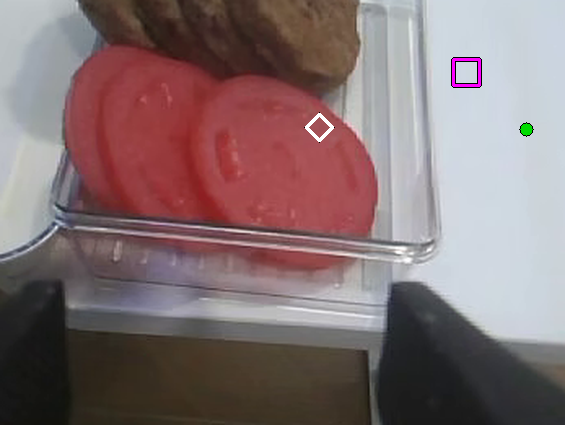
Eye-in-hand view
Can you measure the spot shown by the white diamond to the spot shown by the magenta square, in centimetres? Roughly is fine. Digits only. 10
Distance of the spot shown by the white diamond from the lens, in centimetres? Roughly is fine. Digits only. 33
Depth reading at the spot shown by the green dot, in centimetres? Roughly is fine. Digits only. 37
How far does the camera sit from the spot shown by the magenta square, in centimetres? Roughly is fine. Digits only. 39
